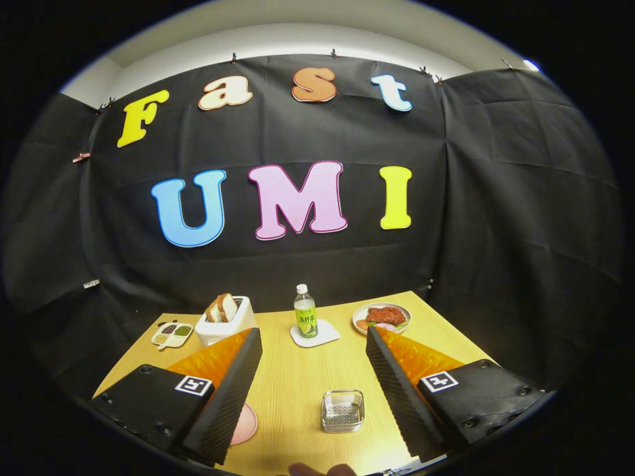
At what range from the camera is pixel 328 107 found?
758 millimetres

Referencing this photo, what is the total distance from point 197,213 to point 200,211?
18 mm

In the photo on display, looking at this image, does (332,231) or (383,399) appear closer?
(383,399)

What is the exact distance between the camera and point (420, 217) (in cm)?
89.3

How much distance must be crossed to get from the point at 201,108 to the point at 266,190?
0.558 metres

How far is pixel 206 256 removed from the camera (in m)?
0.810

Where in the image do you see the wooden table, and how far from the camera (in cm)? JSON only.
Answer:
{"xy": [296, 387], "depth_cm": 40.7}

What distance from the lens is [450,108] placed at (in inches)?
29.79

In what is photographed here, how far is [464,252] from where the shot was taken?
825mm

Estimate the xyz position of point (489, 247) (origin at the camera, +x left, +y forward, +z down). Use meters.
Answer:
(-0.725, 0.705, 0.036)

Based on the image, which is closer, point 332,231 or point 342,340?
point 342,340

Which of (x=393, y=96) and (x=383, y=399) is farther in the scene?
(x=393, y=96)

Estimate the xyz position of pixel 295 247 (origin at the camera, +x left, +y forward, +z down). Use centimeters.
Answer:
(8.7, 84.6, 4.3)

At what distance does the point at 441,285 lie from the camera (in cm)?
93.2

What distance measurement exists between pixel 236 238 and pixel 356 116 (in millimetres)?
767

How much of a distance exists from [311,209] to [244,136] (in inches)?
17.34

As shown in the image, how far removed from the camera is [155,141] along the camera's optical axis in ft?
2.225

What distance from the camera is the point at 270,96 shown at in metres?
0.716
